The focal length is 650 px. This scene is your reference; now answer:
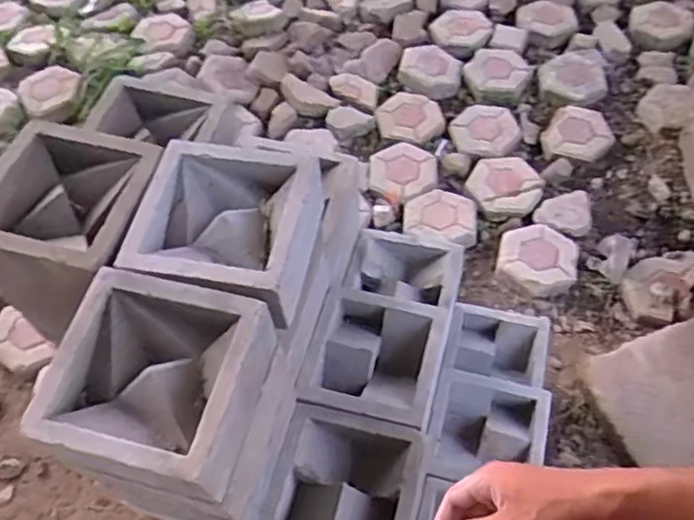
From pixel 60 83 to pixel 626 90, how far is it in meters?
1.857

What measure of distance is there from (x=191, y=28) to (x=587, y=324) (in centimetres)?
154.5

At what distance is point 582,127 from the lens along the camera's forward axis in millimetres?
2107

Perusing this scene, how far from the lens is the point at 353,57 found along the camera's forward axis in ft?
7.215

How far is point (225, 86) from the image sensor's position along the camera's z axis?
6.782 ft

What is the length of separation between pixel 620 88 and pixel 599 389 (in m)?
1.201

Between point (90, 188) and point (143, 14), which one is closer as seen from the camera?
point (90, 188)

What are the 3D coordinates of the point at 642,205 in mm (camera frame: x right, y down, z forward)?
(861, -159, 1900)

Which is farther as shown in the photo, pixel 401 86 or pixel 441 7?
pixel 441 7

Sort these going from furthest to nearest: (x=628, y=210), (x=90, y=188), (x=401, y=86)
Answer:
1. (x=401, y=86)
2. (x=628, y=210)
3. (x=90, y=188)

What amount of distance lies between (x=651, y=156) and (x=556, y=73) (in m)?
0.477

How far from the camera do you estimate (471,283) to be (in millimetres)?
1768

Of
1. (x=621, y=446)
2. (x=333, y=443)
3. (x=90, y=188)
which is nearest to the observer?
(x=90, y=188)

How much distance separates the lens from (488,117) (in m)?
2.082

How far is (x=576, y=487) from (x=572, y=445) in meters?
1.089

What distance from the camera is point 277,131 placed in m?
2.071

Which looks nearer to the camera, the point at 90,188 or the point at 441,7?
the point at 90,188

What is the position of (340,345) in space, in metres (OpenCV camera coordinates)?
(-0.011, 0.134, 1.018)

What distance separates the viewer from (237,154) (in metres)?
0.840

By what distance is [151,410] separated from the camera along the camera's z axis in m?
0.689

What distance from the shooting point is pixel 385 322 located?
106.5 cm

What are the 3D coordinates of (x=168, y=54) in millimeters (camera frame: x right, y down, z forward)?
(-574, -662, 2104)

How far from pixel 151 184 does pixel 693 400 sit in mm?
1294
